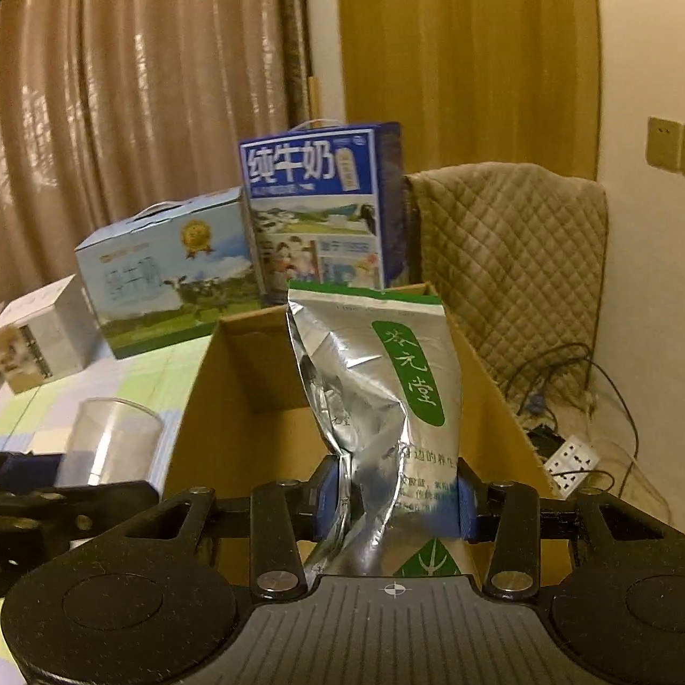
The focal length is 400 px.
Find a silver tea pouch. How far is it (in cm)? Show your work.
Location: (378, 365)
Opposite edges: (321, 432), (458, 423)
Span in the image = sqrt((458 - 321)**2 + (432 - 423)**2) = 137 px
True span ~ 4.4 cm
Distance = focal length * true span / span in the image = 400 * 4.4 / 137 = 12.8 cm
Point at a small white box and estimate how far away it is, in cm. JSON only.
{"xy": [61, 331], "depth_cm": 48.9}
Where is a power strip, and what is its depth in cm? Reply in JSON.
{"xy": [575, 454], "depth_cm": 66.2}
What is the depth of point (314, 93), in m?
0.78
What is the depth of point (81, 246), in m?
0.44
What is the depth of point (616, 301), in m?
0.74
